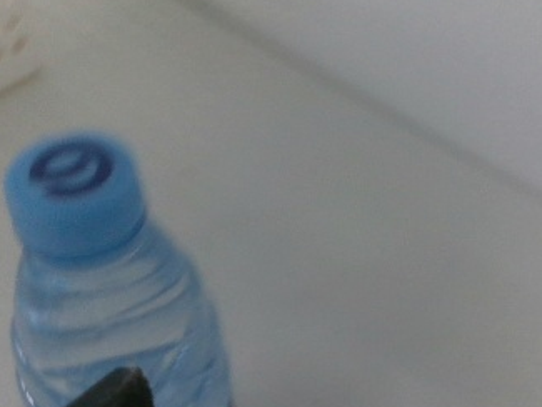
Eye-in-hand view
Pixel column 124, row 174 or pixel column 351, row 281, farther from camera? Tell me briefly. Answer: Pixel column 351, row 281 is further.
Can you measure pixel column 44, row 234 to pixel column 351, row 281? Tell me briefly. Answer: roughly 22.8 cm
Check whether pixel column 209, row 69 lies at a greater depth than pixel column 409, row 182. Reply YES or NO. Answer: YES
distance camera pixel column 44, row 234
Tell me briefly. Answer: Depth: 19.8 cm.
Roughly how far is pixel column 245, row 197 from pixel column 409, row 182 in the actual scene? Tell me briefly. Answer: About 10.0 cm.
